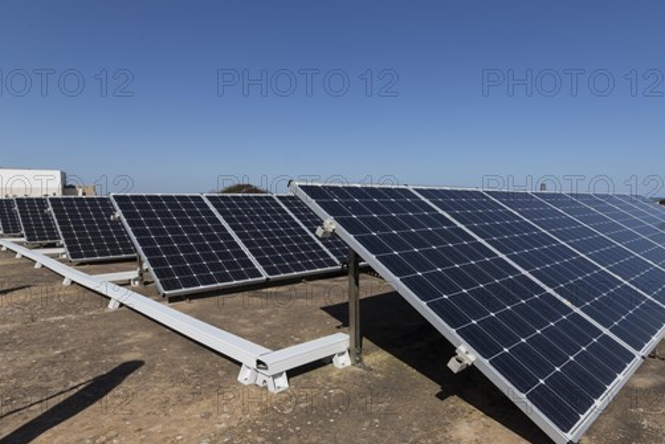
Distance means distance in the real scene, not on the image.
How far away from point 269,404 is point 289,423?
2.25ft

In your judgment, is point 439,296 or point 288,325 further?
point 288,325

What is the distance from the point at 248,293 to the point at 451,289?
936 centimetres

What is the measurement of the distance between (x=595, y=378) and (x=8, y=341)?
473 inches

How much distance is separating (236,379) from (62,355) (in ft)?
13.4

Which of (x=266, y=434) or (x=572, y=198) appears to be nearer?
(x=266, y=434)

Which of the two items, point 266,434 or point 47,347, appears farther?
point 47,347

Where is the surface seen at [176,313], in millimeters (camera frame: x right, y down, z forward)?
(-3703, 2188, 10398)

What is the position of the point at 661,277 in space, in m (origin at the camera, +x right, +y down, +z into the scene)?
(9.18, 1.56, 11.68)

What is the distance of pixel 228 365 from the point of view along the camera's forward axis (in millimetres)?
8631

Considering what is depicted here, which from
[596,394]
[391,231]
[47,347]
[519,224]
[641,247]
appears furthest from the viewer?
[641,247]

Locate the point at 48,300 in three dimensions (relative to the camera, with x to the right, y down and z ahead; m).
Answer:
(-9.09, 2.51, 14.11)

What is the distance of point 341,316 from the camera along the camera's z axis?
1194 cm

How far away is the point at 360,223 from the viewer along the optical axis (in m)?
7.66

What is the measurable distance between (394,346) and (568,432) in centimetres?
497

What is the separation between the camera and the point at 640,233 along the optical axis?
16.5 meters

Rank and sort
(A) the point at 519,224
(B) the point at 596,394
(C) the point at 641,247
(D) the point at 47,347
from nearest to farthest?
(B) the point at 596,394 → (D) the point at 47,347 → (A) the point at 519,224 → (C) the point at 641,247

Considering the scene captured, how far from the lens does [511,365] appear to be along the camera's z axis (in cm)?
565

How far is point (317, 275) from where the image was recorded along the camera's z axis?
1717 centimetres

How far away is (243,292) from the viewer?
1496 cm

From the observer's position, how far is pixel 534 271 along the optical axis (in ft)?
28.3

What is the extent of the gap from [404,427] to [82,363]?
21.5 feet

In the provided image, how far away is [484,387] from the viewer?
25.0 feet
